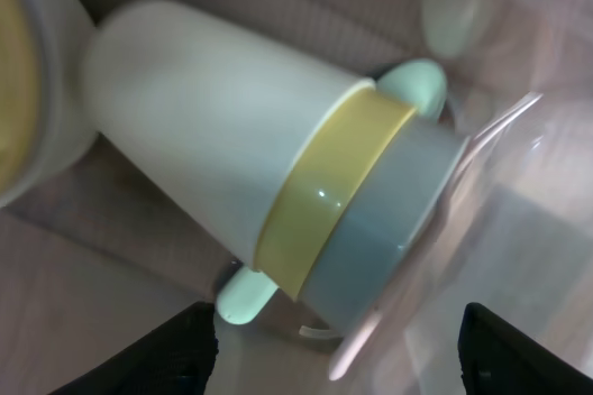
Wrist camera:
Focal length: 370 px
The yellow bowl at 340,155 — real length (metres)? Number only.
0.06
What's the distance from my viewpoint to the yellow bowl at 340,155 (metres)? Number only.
0.10
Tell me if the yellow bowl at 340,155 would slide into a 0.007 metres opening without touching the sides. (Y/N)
N
